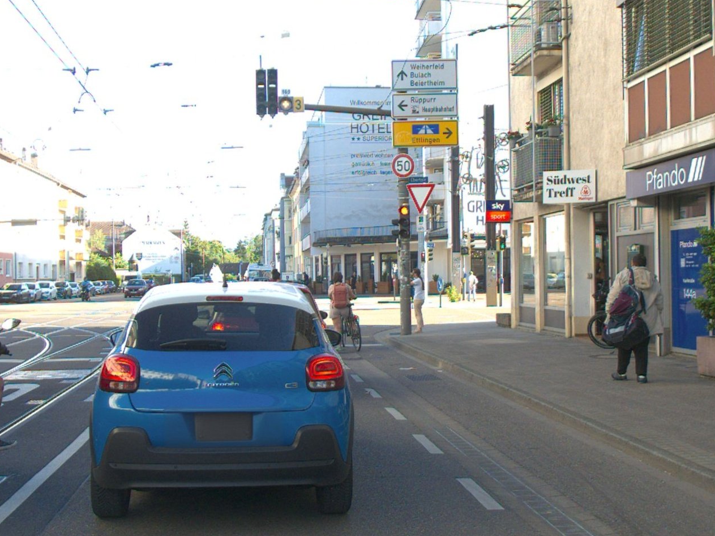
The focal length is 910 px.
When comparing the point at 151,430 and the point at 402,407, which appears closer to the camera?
the point at 151,430

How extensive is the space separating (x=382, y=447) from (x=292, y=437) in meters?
3.01

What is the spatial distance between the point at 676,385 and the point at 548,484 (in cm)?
474

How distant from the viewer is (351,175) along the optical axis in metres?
74.2

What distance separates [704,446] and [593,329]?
9.16m

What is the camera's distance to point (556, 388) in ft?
37.8

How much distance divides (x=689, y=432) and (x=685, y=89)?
645 centimetres

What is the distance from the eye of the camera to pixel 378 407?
36.4 feet

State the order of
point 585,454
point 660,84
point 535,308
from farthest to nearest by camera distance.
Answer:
1. point 535,308
2. point 660,84
3. point 585,454

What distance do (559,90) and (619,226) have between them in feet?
14.7

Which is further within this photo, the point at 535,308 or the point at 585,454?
the point at 535,308

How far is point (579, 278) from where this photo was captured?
19097 millimetres

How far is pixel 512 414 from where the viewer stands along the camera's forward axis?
10319mm

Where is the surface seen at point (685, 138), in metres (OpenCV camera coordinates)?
(4.59, -1.73, 13.00)

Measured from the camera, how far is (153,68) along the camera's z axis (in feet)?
59.0

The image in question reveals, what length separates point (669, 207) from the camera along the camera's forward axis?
15.0 meters

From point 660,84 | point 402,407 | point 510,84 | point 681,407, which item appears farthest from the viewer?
point 510,84

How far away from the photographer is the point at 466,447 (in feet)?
28.3

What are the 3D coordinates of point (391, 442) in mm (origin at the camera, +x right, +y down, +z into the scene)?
(324, 1594, 8774)

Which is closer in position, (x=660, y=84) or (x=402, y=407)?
(x=402, y=407)

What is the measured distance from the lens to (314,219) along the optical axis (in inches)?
2917

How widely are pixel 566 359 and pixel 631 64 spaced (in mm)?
4618

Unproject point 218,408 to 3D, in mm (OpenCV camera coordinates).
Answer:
(-838, 810, 5480)
